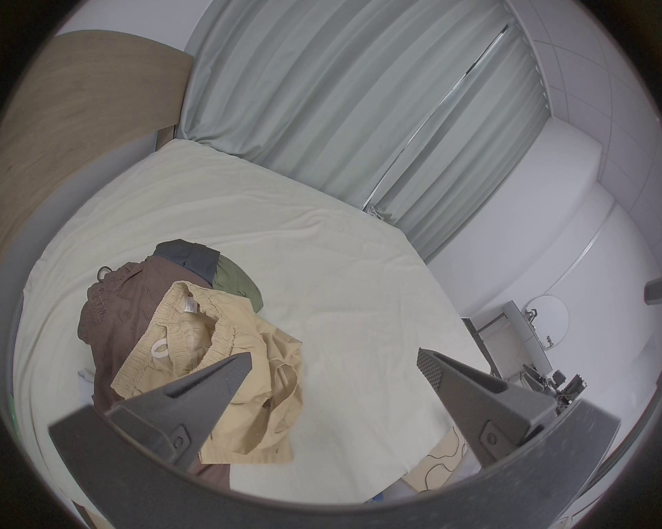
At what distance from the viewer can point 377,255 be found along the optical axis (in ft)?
3.149

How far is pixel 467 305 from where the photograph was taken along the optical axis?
1.886 meters

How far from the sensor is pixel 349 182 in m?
1.270

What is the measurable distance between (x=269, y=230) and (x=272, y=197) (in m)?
0.278

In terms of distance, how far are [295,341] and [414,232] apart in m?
1.835

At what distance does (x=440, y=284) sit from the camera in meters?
2.125

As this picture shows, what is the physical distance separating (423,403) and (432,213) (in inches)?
68.28

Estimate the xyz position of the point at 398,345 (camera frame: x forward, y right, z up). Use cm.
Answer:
(55.2, 22.8, -27.4)

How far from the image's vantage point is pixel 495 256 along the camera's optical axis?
163.6 cm

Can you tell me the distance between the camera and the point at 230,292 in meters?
0.341

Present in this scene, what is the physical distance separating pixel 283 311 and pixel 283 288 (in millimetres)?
70

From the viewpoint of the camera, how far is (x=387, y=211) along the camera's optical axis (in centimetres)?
152.3

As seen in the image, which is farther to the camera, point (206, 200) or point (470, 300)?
point (470, 300)

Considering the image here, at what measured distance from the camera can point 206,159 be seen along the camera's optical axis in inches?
27.42

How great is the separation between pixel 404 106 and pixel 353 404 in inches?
60.13

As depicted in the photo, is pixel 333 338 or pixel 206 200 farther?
pixel 206 200

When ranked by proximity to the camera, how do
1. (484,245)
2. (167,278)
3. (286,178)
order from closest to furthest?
1. (167,278)
2. (286,178)
3. (484,245)

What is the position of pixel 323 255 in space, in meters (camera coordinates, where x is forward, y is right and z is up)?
(0.681, -0.028, 0.038)

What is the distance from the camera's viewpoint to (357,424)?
0.308 meters

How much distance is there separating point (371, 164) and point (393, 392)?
4.387 feet

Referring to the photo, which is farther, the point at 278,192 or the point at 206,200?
the point at 278,192

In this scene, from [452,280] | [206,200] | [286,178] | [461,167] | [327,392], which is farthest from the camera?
[452,280]

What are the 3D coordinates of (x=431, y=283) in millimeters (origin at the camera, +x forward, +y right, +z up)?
(1188, 728, -134)
